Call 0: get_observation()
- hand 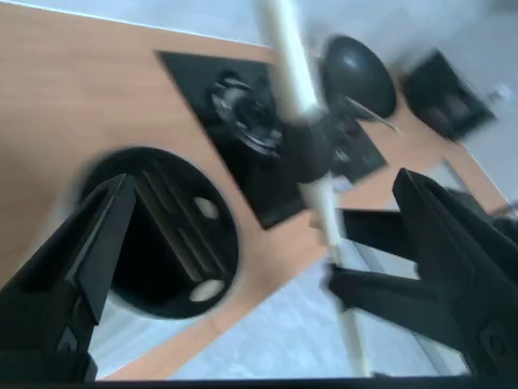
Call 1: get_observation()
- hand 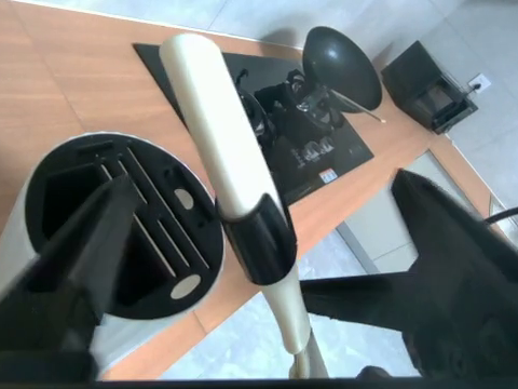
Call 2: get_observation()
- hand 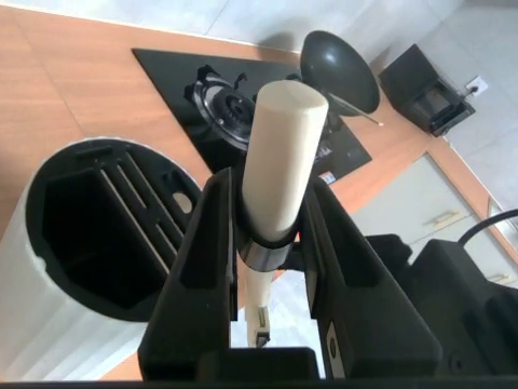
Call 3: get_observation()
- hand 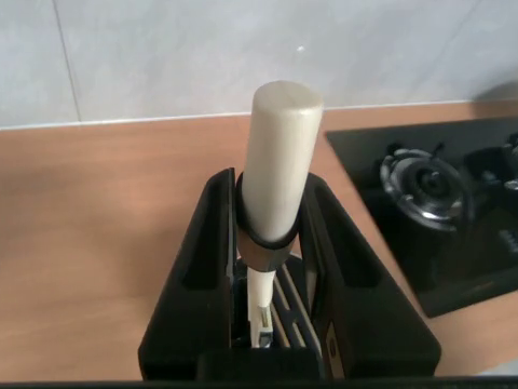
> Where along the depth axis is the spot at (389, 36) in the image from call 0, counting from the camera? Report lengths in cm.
The camera is 137.0 cm from the spot at (389, 36) in the image from call 0.
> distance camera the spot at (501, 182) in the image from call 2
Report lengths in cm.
Somewhere near 180.2 cm.
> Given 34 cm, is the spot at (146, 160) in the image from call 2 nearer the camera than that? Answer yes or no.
Yes.
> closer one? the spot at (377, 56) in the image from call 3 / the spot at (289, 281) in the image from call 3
That would be the spot at (289, 281) in the image from call 3.
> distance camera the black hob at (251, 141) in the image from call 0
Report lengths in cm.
Estimated at 76.5 cm.
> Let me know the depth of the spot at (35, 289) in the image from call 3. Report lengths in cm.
Looks like 45.3 cm.
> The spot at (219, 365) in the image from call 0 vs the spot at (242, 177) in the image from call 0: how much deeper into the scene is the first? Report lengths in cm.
That's about 60.6 cm.
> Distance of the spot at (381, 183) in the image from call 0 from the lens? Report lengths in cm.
Its depth is about 101.4 cm.
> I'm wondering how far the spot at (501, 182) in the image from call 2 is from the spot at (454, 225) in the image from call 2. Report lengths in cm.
Close to 40.2 cm.
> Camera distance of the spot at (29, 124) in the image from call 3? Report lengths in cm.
Around 62.4 cm.
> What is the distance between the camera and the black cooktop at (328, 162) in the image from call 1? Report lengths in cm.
Estimated at 86.9 cm.
